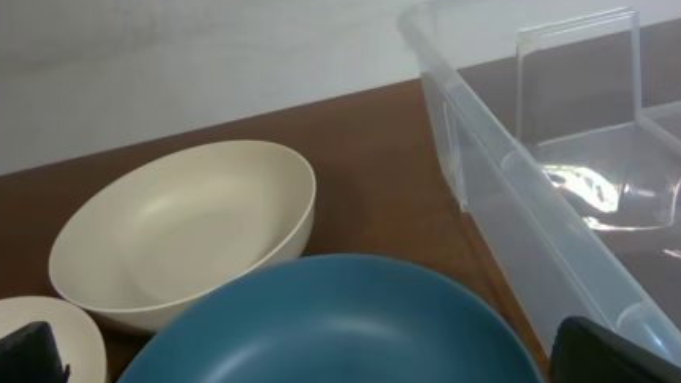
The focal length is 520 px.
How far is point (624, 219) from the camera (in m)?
0.338
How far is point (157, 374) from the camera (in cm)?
26.8
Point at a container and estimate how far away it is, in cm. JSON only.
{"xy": [618, 70], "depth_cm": 41.3}
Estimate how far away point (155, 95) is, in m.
0.612
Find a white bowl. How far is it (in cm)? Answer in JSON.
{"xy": [203, 217], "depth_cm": 45.1}
